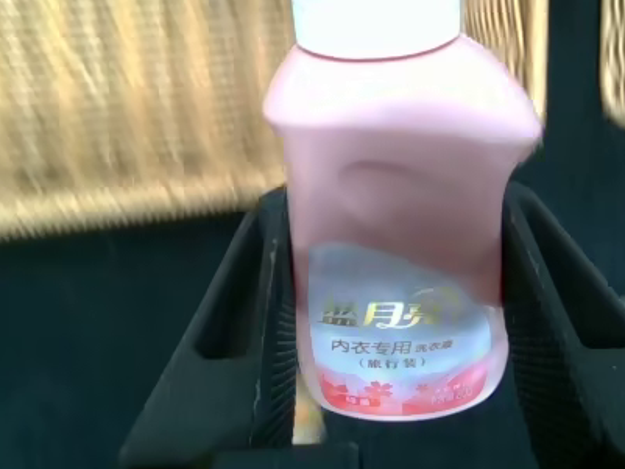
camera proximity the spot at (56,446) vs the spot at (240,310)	spot at (240,310)
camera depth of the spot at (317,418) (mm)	266
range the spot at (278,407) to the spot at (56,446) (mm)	234
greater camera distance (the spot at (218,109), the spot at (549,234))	spot at (218,109)
